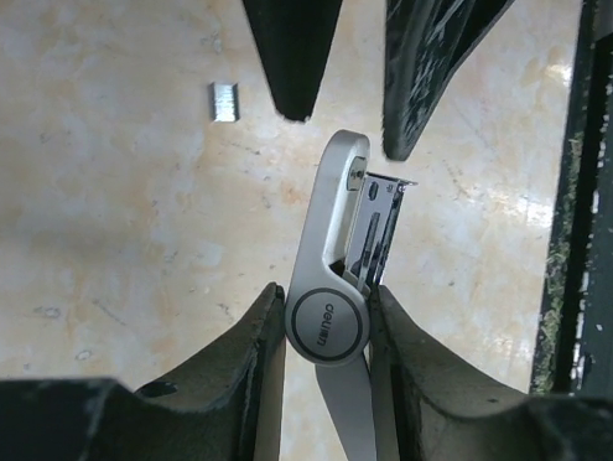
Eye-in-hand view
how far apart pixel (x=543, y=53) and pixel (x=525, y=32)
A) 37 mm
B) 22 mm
B
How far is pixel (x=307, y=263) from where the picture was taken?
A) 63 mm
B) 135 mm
B
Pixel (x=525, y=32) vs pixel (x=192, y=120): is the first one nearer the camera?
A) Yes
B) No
B
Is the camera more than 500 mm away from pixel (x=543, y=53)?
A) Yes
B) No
B
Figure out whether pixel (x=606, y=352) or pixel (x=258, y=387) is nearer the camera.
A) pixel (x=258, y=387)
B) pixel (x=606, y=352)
A
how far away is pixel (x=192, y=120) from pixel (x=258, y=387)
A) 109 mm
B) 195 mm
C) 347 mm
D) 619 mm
B
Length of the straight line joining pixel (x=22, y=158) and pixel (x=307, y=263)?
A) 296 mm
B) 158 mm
B
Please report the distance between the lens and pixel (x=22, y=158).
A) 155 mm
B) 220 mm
B
